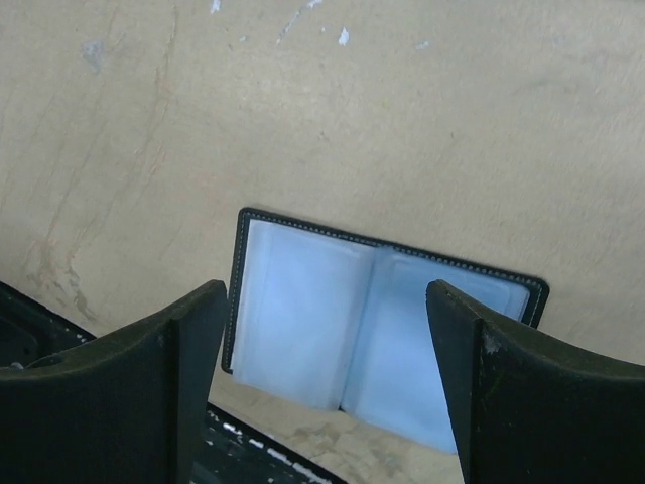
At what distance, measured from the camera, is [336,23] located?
0.610 ft

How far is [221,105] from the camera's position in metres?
0.21

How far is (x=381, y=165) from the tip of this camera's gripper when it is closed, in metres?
0.08

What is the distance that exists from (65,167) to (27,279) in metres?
0.10

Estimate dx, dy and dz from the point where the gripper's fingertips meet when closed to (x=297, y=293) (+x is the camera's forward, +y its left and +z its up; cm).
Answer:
(6.8, 1.6, -1.0)

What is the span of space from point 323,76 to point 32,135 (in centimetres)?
19.9

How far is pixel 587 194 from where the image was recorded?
171mm

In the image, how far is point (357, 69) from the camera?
188 mm

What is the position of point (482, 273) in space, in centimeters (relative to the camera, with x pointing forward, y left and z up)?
(18.9, -7.3, -1.3)

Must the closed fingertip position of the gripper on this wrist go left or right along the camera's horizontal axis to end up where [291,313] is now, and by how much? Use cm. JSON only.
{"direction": "left", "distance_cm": 2.0}

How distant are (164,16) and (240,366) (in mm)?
198

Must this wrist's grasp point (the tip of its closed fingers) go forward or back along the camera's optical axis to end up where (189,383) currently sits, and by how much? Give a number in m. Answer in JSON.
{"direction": "back", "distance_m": 0.038}

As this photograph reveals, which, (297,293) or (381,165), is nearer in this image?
(381,165)

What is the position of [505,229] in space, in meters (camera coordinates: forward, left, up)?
(0.184, -0.082, 0.008)

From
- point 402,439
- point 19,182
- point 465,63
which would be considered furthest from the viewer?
point 19,182

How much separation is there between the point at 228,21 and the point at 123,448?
199 millimetres

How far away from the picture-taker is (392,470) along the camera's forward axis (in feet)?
0.75

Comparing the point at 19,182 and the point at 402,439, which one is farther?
the point at 19,182

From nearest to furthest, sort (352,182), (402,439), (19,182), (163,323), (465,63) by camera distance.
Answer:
(163,323) → (465,63) → (352,182) → (402,439) → (19,182)

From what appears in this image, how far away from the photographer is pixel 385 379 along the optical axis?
212mm

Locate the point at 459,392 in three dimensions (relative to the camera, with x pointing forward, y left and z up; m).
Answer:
(0.116, -0.038, -0.043)

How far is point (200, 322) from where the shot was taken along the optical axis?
0.12m

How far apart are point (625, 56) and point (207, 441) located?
1.006 feet

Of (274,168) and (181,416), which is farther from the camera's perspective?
(274,168)

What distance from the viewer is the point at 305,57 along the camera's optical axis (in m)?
0.19

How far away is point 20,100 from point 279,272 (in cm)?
20.4

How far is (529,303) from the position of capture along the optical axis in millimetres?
185
